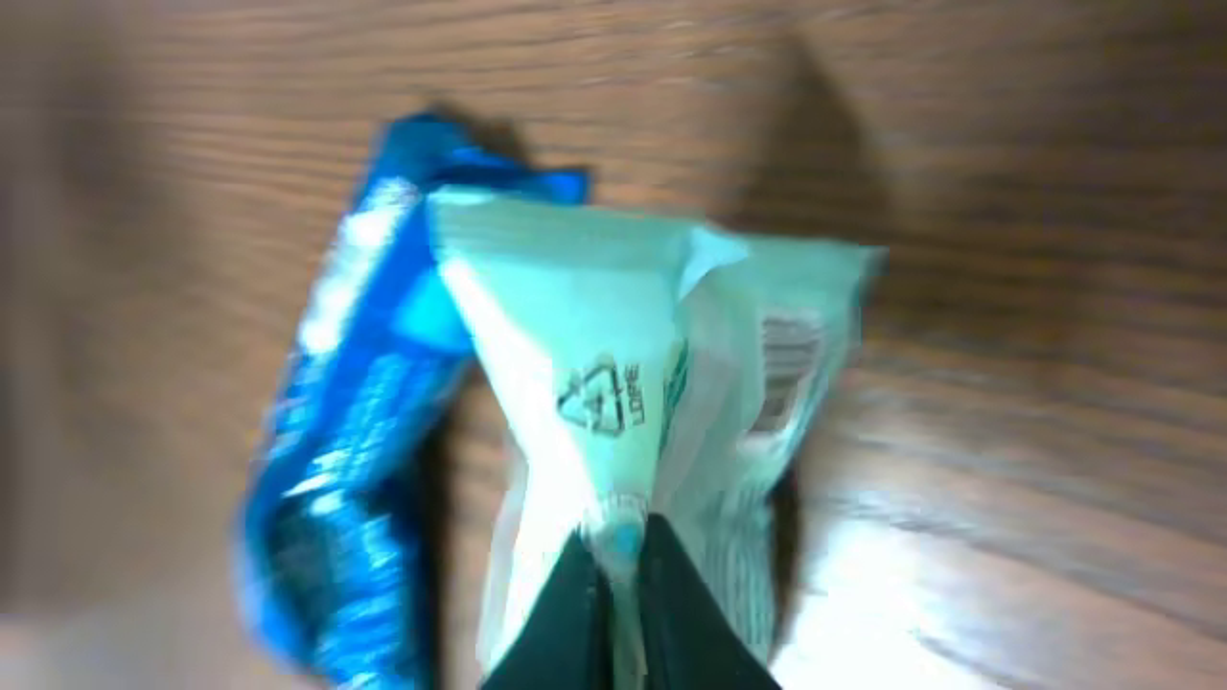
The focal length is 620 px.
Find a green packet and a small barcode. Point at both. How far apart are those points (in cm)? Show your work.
Green packet: at (666, 328), depth ≈ 9.0 cm
Small barcode: at (790, 334), depth ≈ 11.2 cm
Difference across the image ≈ 2.5 cm
Depth difference = 11.2 - 9.0 = 2.2 cm
Straight-line distance = √(difference across the image² + depth difference²) = √(2.5² + 2.2²) = 3.3 cm
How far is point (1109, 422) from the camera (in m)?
0.106
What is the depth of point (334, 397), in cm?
14.9
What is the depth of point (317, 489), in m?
0.158
